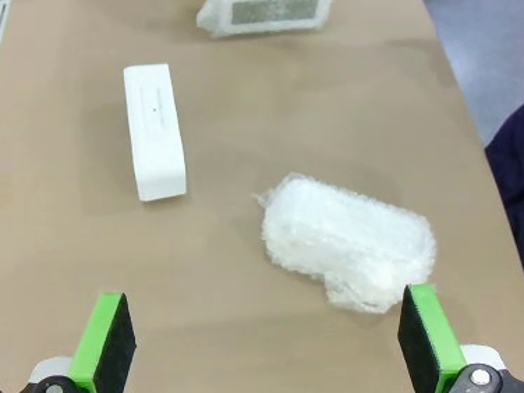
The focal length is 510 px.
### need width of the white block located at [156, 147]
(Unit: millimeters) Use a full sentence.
To fit around the white block located at [156, 147], the fingers should spread 48 mm.

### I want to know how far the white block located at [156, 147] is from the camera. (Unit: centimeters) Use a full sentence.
Measured from the camera, the white block located at [156, 147] is 46.8 cm away.

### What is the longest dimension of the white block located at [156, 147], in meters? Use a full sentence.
Measured along its longest side, the white block located at [156, 147] is about 0.137 m.

